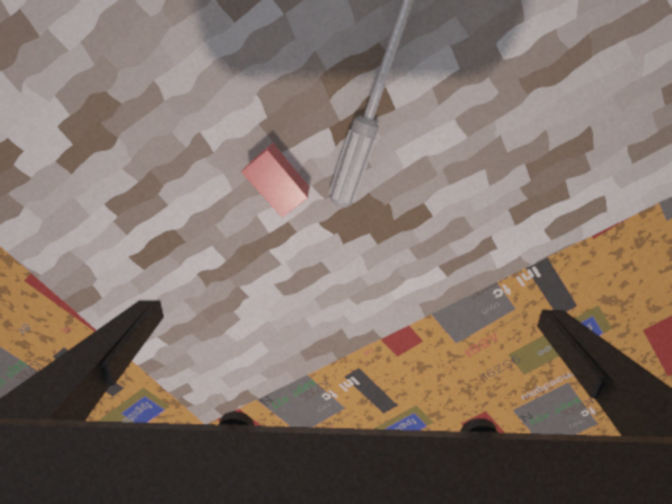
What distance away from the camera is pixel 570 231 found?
279 millimetres

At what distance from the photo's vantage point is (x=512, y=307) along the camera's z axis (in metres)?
0.310

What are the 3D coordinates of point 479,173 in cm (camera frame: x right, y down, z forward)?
(10.1, -5.5, 25.8)

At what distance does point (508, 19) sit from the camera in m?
0.218

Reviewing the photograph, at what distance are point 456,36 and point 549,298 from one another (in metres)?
0.216

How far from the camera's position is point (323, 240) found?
27.9 cm

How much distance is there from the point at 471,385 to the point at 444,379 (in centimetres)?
2.8

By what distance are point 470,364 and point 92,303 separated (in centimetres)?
32.9

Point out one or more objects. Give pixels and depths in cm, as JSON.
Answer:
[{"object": "screwdriver", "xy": [365, 125], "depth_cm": 22.7}, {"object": "block", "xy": [277, 180], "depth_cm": 23.3}]

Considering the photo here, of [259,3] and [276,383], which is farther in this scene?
[276,383]

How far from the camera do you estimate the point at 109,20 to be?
215 millimetres

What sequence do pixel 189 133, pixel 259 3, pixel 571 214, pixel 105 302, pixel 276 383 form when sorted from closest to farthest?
pixel 259 3 < pixel 189 133 < pixel 571 214 < pixel 105 302 < pixel 276 383

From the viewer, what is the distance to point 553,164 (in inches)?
10.09

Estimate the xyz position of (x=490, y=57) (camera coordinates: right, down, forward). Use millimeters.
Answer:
(95, -120, 226)

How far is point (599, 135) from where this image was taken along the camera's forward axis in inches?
9.77

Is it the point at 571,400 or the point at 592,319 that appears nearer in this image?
the point at 592,319

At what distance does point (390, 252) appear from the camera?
284 mm

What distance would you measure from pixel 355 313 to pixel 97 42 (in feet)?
0.829
